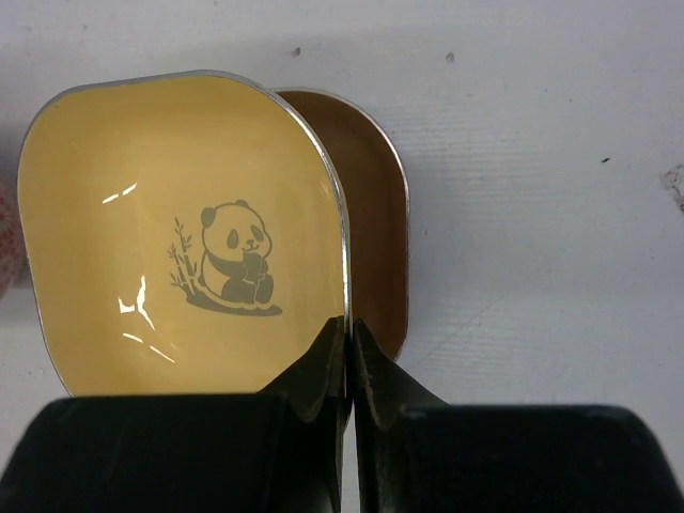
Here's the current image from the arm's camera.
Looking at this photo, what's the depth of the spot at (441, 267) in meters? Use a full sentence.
From the viewpoint of this photo, the spot at (441, 267) is 0.219 m away.

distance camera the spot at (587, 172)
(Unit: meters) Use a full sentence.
From the look of it, the spot at (587, 172) is 0.203 m from the camera.

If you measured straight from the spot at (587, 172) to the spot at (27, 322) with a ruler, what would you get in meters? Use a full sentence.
The spot at (587, 172) and the spot at (27, 322) sit about 0.327 m from each other.

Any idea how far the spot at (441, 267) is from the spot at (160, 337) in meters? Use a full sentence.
The Euclidean distance from the spot at (441, 267) to the spot at (160, 337) measures 0.141 m.

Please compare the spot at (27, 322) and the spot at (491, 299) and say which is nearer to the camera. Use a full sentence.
Looking at the spot at (27, 322) and the spot at (491, 299), what sits nearer the lens is the spot at (491, 299).

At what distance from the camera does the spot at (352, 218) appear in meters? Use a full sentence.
Looking through the camera, the spot at (352, 218) is about 0.216 m away.

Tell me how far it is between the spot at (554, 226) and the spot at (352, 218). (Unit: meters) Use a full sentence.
The vector from the spot at (554, 226) to the spot at (352, 218) has a length of 0.101 m.

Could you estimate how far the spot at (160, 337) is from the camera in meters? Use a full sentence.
In this image, the depth of the spot at (160, 337) is roughly 0.193 m.

